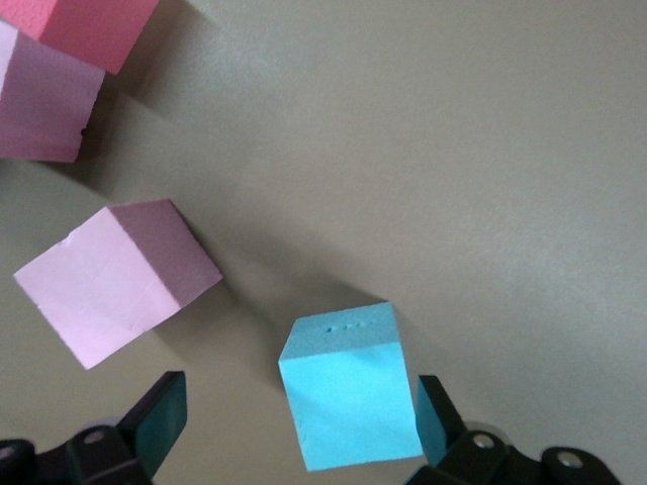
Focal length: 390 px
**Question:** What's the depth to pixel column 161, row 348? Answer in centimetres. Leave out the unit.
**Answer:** 25.5

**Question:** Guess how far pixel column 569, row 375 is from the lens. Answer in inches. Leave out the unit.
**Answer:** 9.3

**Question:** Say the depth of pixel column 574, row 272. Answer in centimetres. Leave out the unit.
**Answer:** 22.6

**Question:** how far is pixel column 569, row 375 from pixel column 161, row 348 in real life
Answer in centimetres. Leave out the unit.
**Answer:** 25.7

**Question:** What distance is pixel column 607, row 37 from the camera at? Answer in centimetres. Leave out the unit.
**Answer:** 20.4

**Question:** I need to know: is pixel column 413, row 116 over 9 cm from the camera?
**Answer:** yep

